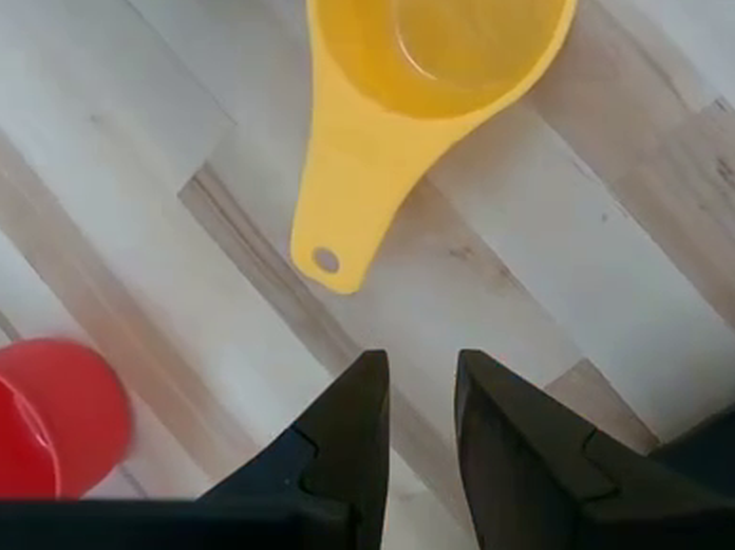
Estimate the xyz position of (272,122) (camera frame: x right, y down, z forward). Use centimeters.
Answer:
(-3.7, -5.9, 23.7)

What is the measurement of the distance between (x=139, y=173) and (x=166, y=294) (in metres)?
0.054

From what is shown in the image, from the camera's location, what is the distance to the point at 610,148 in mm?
198

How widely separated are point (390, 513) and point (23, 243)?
0.705 ft

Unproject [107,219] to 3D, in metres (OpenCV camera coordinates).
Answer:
(-0.117, -0.025, 0.277)

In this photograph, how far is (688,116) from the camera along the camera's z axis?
0.189 m

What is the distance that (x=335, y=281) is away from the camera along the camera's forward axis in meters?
0.208

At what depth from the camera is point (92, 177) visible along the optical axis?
27.4 cm

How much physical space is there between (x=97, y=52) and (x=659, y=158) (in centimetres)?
22.3

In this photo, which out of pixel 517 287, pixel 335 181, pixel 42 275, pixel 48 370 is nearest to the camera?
pixel 335 181

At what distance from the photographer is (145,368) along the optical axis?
0.289 metres

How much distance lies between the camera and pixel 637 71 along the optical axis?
191 mm

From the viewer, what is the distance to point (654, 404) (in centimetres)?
21.2

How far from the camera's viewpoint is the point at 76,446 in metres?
0.261

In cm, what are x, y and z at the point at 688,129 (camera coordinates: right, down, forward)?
(9.9, -4.5, 18.9)

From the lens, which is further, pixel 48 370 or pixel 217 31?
pixel 48 370

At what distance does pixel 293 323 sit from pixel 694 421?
0.152 m

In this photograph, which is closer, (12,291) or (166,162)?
(166,162)

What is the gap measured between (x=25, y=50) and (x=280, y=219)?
0.467 ft

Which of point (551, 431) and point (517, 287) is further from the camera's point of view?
point (517, 287)

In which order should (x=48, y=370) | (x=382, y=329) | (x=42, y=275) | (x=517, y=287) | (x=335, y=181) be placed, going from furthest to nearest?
(x=42, y=275) > (x=48, y=370) > (x=382, y=329) > (x=517, y=287) > (x=335, y=181)

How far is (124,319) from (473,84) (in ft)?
0.620

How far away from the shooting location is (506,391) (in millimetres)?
86
